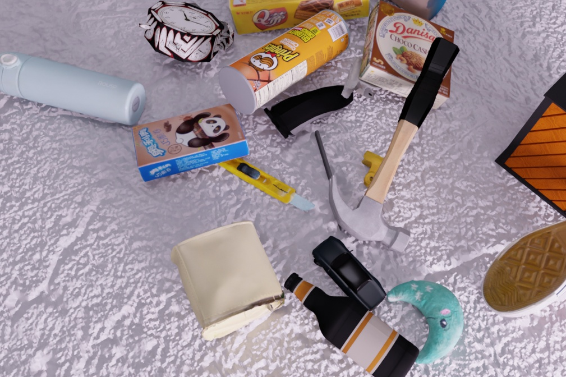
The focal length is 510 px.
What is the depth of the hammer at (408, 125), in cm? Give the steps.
Opposite edges: (442, 38), (387, 247)
Real size parallel to the image plane: about 31.1 cm
Size in pixels = sqrt((442 - 387)^2 + (247 - 38)^2) = 216 px
Distance from the camera = focal length * real size / size in pixels = 510 * 31.1 / 216 = 73.4 cm
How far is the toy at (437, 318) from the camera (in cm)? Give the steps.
Opposite edges: (409, 280), (444, 356)
Real size parallel to the image plane: about 10.7 cm
Size in pixels = sqrt((444 - 409)^2 + (356 - 280)^2) = 84 px
Distance from the camera = focal length * real size / size in pixels = 510 * 10.7 / 84 = 65.0 cm
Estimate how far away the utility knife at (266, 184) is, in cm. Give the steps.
Opposite edges: (227, 160), (312, 209)
Real size parallel to the image plane: about 14.1 cm
Size in pixels = sqrt((312 - 227)^2 + (209 - 160)^2) = 98 px
Distance from the camera = focal length * real size / size in pixels = 510 * 14.1 / 98 = 73.4 cm
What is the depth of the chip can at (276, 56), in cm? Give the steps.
Opposite edges: (225, 97), (347, 27)
Real size parallel to the image plane: about 21.5 cm
Size in pixels = sqrt((347 - 225)^2 + (97 - 27)^2) = 141 px
Distance from the camera = focal length * real size / size in pixels = 510 * 21.5 / 141 = 77.8 cm
